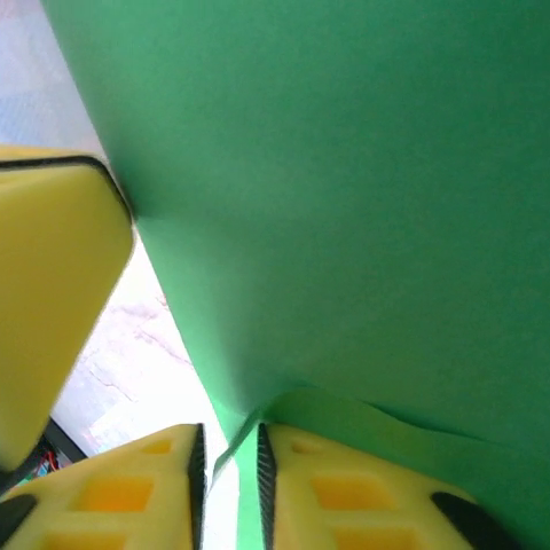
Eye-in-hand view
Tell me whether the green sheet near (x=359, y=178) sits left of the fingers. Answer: no
